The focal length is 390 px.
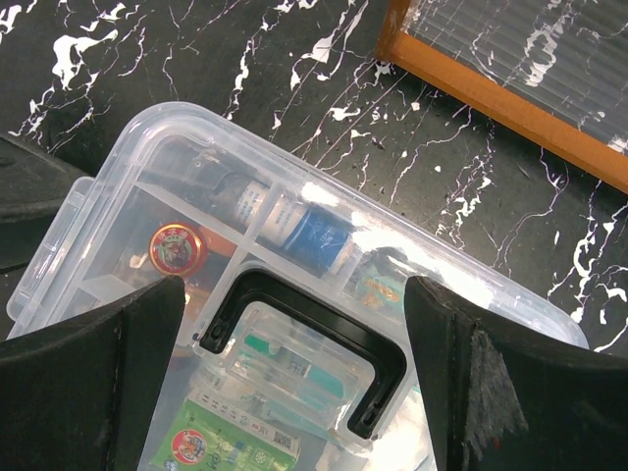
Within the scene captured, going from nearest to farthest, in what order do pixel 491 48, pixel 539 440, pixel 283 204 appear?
pixel 539 440 → pixel 283 204 → pixel 491 48

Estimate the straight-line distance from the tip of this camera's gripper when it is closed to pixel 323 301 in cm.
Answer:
1.5

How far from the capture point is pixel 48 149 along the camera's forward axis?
0.285 meters

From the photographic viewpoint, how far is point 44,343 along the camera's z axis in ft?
0.257

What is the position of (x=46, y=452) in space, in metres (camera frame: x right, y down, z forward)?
(-0.050, 0.039, 0.071)

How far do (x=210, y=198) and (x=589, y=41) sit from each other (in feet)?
0.984

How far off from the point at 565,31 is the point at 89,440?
36.0 centimetres

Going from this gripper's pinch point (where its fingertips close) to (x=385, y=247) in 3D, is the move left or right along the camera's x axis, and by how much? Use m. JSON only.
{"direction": "right", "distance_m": 0.036}

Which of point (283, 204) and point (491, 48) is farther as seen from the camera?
point (491, 48)

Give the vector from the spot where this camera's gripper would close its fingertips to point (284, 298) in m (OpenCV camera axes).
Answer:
(-0.004, 0.007, 0.004)

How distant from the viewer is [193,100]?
283 mm

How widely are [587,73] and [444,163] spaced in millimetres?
123

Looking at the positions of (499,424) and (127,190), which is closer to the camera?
(499,424)

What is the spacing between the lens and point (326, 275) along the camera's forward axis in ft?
0.506

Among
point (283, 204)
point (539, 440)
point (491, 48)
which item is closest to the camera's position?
point (539, 440)

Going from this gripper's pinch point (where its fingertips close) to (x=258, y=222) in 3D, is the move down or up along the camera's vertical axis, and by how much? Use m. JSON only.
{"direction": "up", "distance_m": 0.023}

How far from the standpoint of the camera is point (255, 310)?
0.154 m

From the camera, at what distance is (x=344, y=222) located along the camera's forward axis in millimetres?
154

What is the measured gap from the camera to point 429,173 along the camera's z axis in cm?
28.3

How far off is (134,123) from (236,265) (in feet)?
0.229

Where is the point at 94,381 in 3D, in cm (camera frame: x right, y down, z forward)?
(-4.9, 3.1, 8.5)

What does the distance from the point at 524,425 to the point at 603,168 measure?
0.853ft

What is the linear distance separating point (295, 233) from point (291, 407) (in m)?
0.072

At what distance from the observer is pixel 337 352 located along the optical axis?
15.4cm

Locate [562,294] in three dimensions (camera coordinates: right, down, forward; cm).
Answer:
(18.5, 4.2, 28.5)

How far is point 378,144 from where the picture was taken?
0.283 metres

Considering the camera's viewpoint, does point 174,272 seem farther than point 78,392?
Yes
